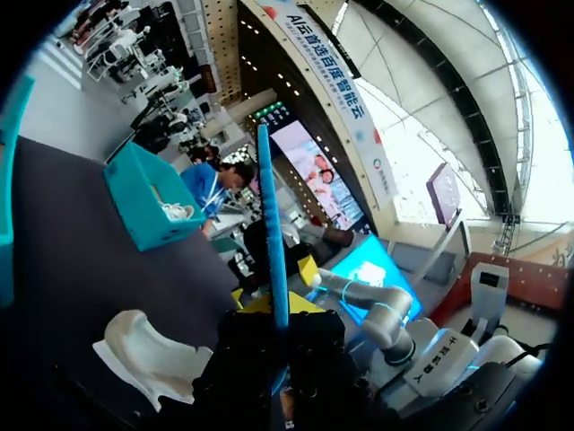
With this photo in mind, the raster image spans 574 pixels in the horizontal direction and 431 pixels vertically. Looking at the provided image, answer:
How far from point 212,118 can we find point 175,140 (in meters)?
2.30

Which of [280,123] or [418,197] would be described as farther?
[280,123]

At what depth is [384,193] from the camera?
244.74 inches

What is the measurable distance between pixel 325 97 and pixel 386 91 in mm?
2141

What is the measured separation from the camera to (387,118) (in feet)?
16.59

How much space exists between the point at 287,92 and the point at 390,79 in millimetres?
3875

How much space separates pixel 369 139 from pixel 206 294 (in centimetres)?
681.4

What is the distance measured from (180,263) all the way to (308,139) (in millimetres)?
7040

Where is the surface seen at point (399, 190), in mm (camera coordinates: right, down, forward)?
(4239, -1080, 6064)

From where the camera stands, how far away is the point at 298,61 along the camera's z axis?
4.58 metres

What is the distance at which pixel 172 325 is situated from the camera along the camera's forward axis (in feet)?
1.14

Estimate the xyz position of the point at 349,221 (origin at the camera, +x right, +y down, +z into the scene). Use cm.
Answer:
(245.4, 5.1, 697.1)

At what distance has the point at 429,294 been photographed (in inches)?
82.51

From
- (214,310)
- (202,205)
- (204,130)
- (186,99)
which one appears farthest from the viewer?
(204,130)

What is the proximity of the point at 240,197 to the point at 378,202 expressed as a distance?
4.79 meters

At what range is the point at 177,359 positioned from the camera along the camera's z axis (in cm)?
20.8

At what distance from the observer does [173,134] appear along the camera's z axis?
4482mm

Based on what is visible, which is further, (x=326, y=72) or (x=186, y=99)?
(x=326, y=72)

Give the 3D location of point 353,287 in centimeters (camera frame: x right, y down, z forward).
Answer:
(23.2, 22.9, 58.4)

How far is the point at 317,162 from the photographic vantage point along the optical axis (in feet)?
22.32

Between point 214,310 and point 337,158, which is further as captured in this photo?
point 337,158

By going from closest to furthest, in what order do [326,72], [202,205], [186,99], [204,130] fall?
1. [202,205]
2. [186,99]
3. [326,72]
4. [204,130]

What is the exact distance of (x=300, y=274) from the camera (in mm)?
212
